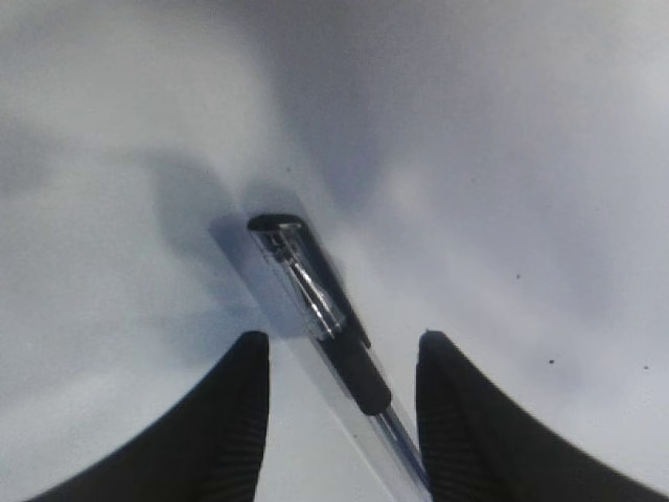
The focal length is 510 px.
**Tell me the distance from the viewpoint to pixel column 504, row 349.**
164 mm

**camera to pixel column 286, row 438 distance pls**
152 mm

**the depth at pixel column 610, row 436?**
193 mm

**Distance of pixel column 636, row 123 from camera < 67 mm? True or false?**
False

